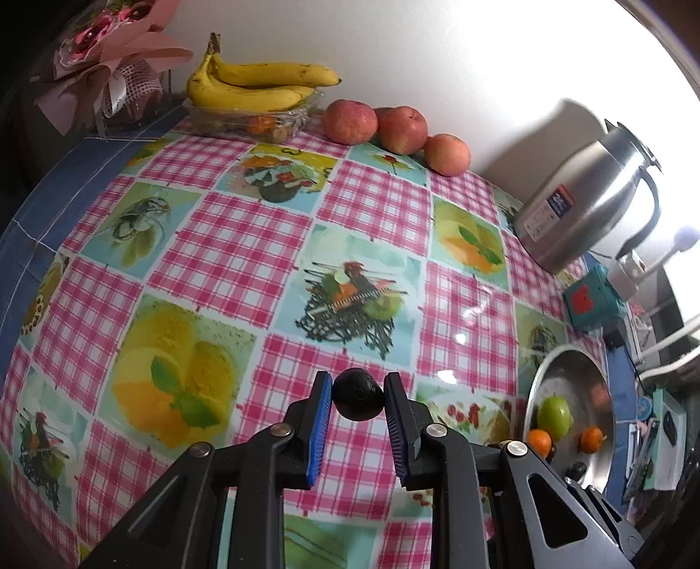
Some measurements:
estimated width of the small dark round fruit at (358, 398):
2.1 cm
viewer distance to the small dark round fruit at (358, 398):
11.0 cm
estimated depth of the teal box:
28.0 cm
